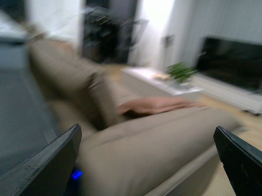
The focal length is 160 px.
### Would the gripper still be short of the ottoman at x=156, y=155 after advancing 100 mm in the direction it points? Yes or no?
yes

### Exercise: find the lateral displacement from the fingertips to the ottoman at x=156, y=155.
6.0 cm to the right

